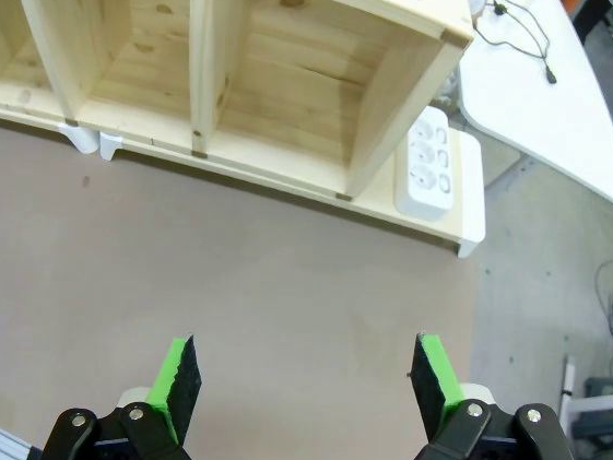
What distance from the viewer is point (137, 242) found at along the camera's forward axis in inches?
18.64

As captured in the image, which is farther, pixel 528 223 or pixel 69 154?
pixel 528 223

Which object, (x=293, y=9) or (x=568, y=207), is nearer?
(x=293, y=9)

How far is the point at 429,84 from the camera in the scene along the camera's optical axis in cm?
30.5

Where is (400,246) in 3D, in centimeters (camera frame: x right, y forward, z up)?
(13.6, 56.1, -2.3)

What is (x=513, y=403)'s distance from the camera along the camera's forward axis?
4.701 feet

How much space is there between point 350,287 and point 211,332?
0.620 feet

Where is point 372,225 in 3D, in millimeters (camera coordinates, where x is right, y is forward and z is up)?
(94, 561, 6)

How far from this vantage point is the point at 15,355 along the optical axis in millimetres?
379

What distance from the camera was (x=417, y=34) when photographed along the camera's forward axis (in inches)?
13.30

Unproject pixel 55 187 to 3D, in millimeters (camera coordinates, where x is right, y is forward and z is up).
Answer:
(-348, 471, 61)

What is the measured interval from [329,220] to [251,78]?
0.23 metres

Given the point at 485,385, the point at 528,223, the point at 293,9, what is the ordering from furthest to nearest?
the point at 528,223 → the point at 485,385 → the point at 293,9

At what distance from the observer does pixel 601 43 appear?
10.228 ft

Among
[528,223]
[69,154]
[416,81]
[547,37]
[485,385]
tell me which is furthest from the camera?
[528,223]

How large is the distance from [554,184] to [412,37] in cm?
215.1

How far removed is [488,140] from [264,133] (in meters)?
1.82

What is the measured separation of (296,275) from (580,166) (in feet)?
2.48

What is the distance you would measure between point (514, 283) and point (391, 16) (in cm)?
172.6

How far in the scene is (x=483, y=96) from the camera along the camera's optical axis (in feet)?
2.52

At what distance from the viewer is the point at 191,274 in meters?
0.48

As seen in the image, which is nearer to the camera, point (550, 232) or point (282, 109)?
point (282, 109)

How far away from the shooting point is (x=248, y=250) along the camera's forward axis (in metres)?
0.51
